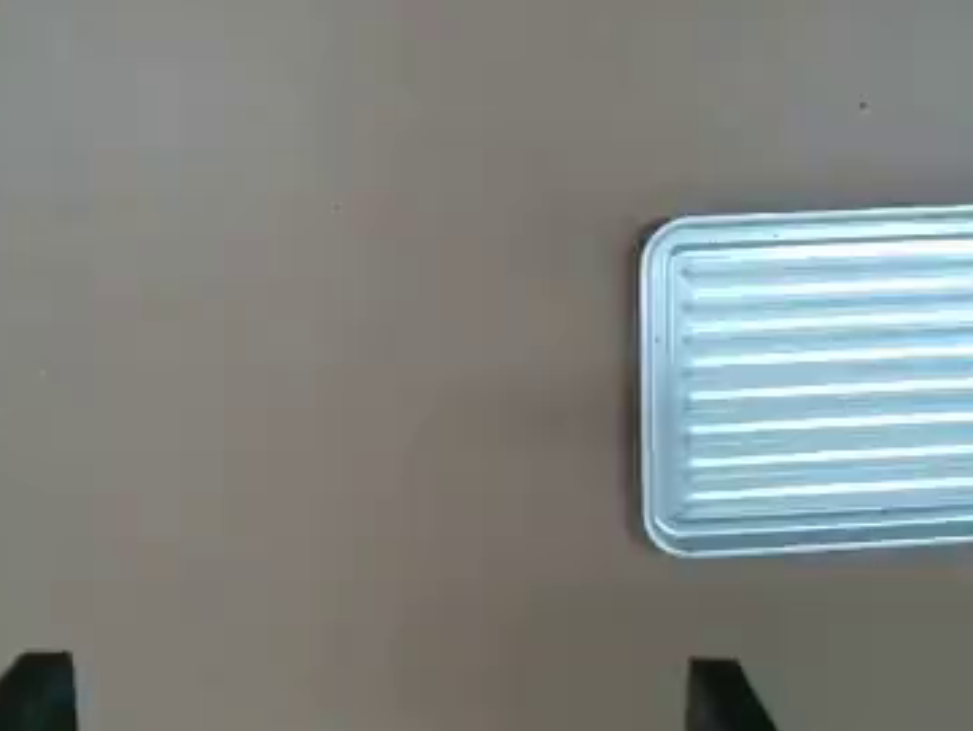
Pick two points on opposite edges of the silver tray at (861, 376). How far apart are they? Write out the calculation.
Real size ≈ 19.5 cm
Edges: (859, 211), (872, 542)
Size in pixels = √((872 - 859)² + (542 - 211)²) = 331 px
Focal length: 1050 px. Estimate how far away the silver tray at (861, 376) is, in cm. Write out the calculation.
Distance from the camera = focal length · real size / size in pixels = 1050 · 19.5 / 331 = 61.9 cm
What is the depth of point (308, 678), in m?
0.629
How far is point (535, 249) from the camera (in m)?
0.592
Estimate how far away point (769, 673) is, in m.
0.638
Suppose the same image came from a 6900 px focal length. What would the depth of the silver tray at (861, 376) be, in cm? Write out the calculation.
Distance from the camera = focal length · real size / size in pixels = 6900 · 19.5 / 331 = 406.5 cm
